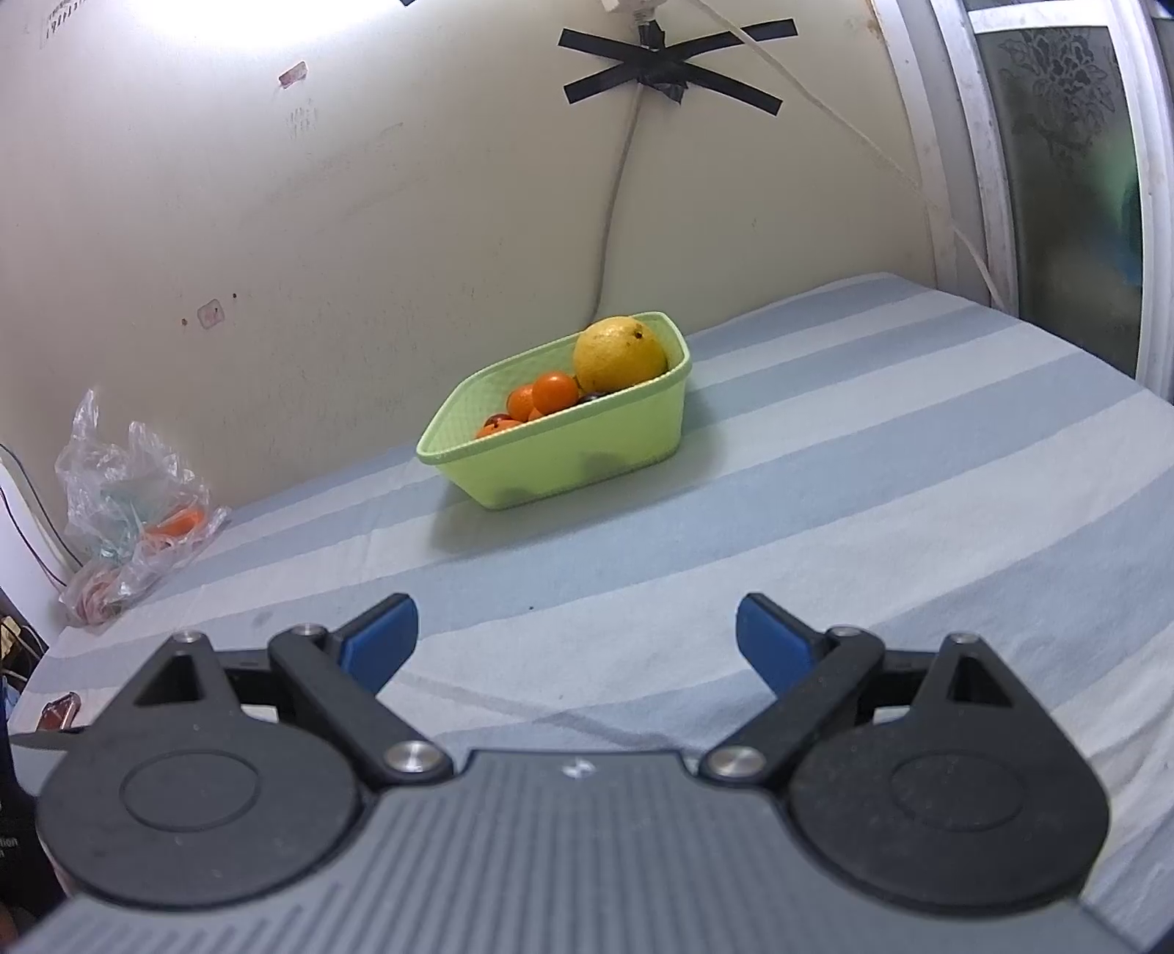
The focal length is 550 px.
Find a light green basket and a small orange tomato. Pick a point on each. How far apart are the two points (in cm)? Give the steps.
Light green basket: pixel (621, 432), depth: about 30.2 cm
Small orange tomato: pixel (556, 392), depth: about 34.3 cm
Difference across the image: about 4.7 cm
Depth difference = 34.3 - 30.2 = 4.1 cm
Distance = sqrt(difference across the image^2 + depth difference^2) = sqrt(4.7^2 + 4.1^2) = 6.2 cm
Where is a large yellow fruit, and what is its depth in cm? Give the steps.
Position in the image: (617, 352)
Edges: (574, 367), (656, 339)
Size in the image = sqrt((656 - 574)^2 + (367 - 339)^2) = 87 px
Physical size: about 6.0 cm
Distance from the camera = focal length * physical size / size in the image = 550 * 6.0 / 87 = 37.9 cm
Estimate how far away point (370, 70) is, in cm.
37.5
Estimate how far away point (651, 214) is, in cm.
46.3
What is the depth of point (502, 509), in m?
0.343
